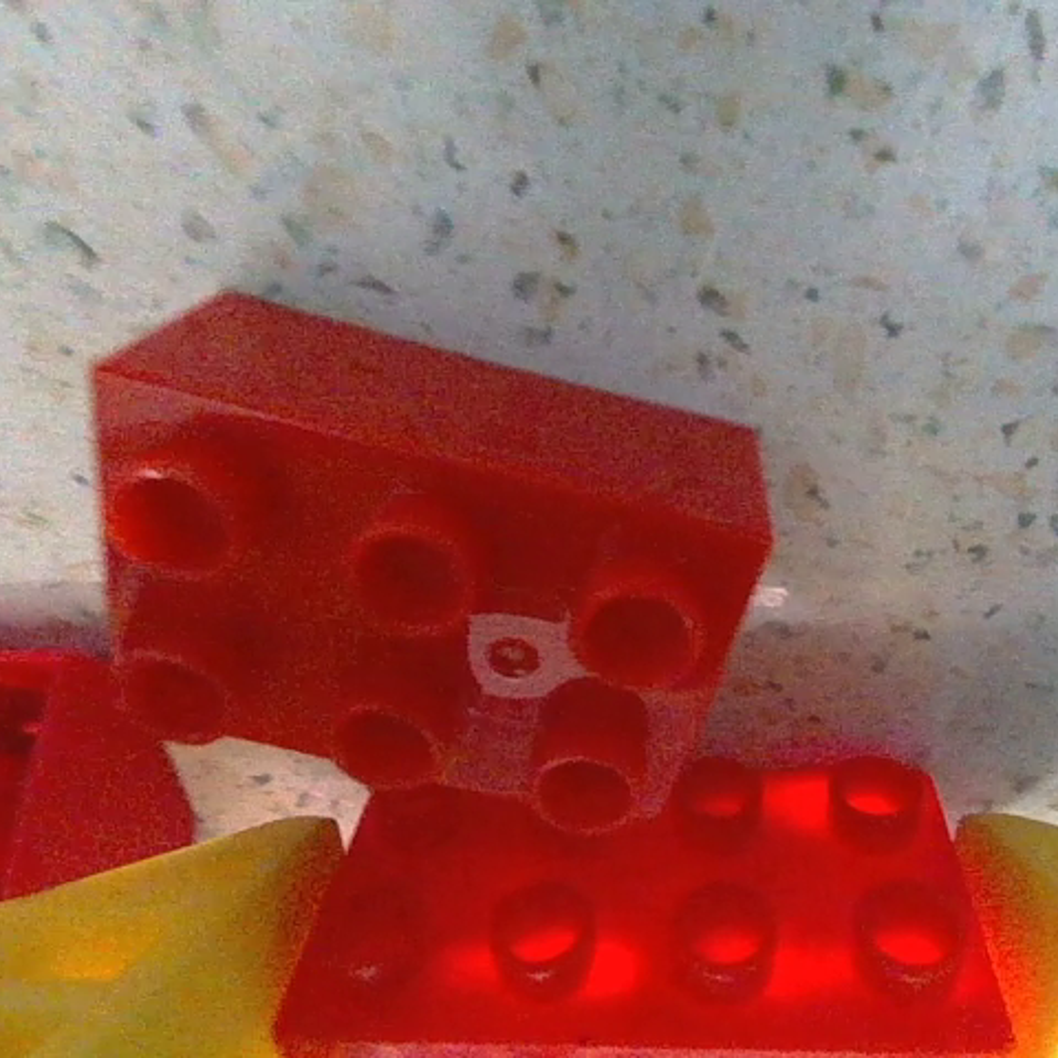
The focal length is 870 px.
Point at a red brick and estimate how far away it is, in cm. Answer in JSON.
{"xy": [653, 926], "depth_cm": 7.8}
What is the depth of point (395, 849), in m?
0.083
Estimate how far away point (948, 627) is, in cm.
8.6
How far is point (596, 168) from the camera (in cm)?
6.6
